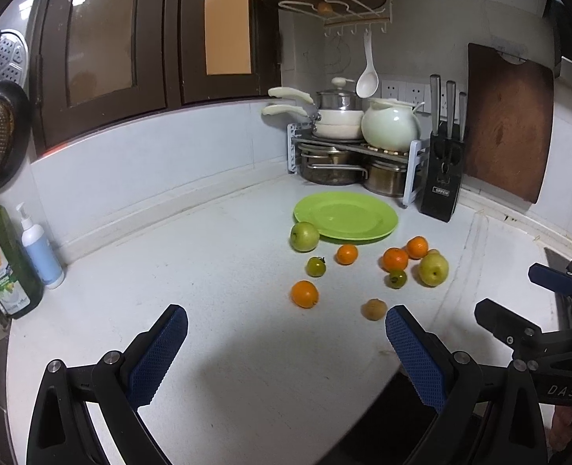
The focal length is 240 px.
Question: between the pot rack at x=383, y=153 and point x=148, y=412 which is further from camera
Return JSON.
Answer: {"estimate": "pot rack at x=383, y=153"}

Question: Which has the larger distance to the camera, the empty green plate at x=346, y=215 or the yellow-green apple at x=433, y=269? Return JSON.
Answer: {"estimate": "empty green plate"}

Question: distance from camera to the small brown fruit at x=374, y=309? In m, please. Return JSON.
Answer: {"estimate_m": 0.273}

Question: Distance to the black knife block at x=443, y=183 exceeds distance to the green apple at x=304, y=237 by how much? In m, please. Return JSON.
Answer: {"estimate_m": 0.079}

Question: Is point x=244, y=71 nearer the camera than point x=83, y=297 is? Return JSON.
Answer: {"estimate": false}

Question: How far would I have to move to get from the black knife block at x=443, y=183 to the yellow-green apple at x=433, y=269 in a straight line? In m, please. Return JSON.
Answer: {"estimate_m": 0.281}

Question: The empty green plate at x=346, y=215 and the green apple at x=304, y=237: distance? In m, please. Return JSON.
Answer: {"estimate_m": 0.168}

